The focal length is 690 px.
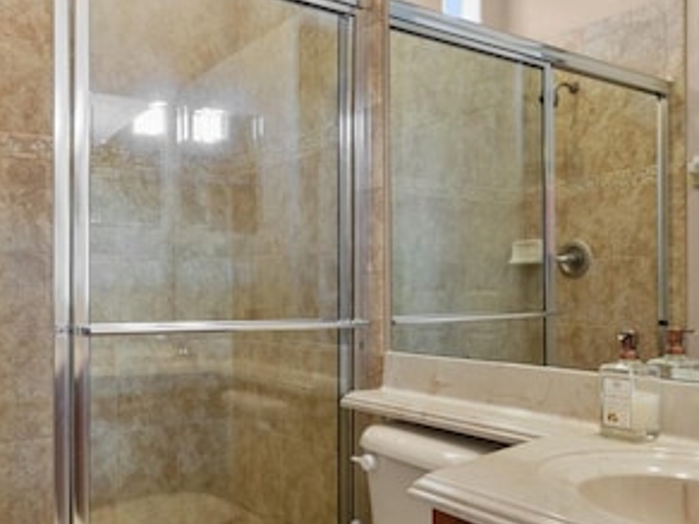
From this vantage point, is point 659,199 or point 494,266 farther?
point 494,266

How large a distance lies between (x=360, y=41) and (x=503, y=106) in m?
0.57

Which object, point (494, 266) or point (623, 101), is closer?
point (623, 101)

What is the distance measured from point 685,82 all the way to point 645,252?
0.33 m

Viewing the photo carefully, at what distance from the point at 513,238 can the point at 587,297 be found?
10.2 inches

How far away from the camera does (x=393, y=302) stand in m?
1.97

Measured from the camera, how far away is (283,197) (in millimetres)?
1981

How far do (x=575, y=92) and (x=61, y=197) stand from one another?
1.17 metres

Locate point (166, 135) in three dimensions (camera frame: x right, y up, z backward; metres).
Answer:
(-0.47, 0.32, -1.74)

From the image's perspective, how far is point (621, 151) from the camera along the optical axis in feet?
4.84

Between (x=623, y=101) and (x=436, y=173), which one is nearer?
(x=623, y=101)

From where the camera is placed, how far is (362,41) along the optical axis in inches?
82.0

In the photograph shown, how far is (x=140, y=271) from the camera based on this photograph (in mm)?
1664

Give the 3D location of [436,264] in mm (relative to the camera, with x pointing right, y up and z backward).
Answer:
(232, -10, -1896)

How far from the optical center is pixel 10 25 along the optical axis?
2258 mm

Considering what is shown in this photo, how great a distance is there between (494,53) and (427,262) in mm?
559

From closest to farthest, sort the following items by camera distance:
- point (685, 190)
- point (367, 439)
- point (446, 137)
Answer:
point (685, 190)
point (367, 439)
point (446, 137)

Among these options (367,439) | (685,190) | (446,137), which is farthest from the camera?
(446,137)

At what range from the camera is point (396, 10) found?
6.52 feet

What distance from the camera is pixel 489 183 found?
1773mm

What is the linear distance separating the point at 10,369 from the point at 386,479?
4.59 ft

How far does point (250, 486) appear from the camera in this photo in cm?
192

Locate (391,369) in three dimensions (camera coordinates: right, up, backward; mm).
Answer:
(112, -305, -1932)
